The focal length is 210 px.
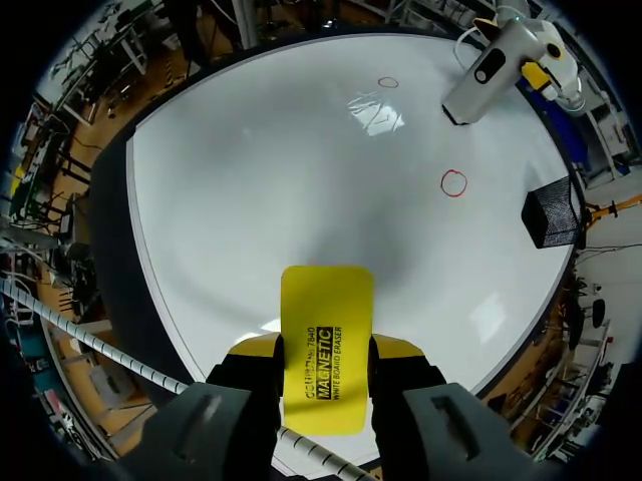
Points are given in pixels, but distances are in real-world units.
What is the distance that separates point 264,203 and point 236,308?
10.1 centimetres

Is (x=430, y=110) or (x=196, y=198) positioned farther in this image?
(x=430, y=110)

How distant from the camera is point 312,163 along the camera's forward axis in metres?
0.199

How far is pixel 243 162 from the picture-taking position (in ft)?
0.641

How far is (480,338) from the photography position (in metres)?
0.185

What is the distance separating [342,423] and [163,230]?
24.0cm

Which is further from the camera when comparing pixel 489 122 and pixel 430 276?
pixel 489 122

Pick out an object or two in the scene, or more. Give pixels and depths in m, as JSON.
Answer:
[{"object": "flat yellow eraser", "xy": [326, 302], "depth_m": 0.104}]

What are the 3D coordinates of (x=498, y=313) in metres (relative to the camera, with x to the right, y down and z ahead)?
(0.216, 0.085, 0.190)

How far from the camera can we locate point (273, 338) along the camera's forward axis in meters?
0.092

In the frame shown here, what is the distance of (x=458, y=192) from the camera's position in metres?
0.205

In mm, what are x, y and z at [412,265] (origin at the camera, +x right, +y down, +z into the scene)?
(83, 19, 192)

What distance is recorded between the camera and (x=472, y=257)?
7.74 inches

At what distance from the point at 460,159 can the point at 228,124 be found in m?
0.287

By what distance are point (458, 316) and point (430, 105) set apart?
0.896ft

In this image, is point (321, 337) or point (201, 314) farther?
point (201, 314)

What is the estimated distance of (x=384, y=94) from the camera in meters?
0.217

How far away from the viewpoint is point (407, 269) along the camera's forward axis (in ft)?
0.626
